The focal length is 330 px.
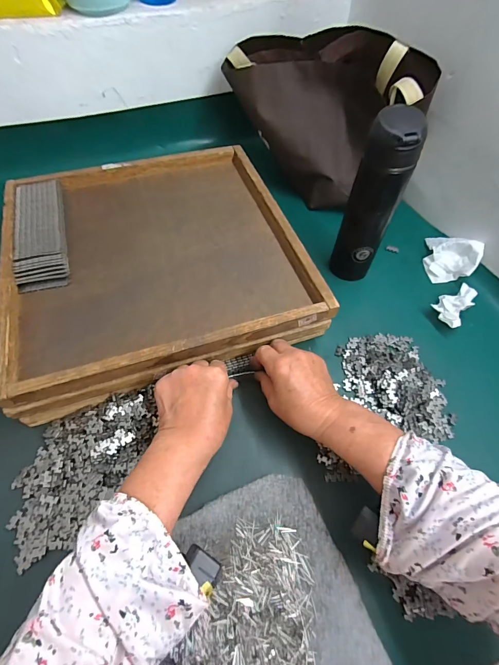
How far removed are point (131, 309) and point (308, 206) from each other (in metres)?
0.405

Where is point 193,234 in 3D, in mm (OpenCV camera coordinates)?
(-87, -151, 514)

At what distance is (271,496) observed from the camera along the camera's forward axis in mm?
361

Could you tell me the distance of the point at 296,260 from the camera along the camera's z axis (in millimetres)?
473

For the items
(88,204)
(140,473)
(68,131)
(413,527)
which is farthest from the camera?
(68,131)

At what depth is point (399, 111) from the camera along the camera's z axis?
1.216 ft

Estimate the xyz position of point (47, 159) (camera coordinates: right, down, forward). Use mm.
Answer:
(-402, -345, 664)

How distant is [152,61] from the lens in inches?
24.31

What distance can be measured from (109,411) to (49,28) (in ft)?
2.081

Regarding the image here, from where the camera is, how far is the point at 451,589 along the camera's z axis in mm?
261

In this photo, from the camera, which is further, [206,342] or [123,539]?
[206,342]

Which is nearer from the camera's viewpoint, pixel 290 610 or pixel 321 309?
pixel 290 610

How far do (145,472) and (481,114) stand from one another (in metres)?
0.640

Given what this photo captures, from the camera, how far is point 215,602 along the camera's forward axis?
309 millimetres

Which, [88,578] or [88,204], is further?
[88,204]

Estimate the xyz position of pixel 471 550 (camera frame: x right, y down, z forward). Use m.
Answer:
(0.161, 0.158, 0.241)

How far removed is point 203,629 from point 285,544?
100mm

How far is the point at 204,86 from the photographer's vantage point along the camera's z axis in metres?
0.664

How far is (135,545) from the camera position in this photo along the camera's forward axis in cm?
24.6

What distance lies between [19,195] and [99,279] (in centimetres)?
22.4

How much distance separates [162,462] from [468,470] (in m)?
0.258

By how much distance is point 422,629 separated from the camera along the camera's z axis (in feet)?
1.004

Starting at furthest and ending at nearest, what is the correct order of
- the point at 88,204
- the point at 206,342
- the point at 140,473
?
the point at 88,204 > the point at 206,342 > the point at 140,473
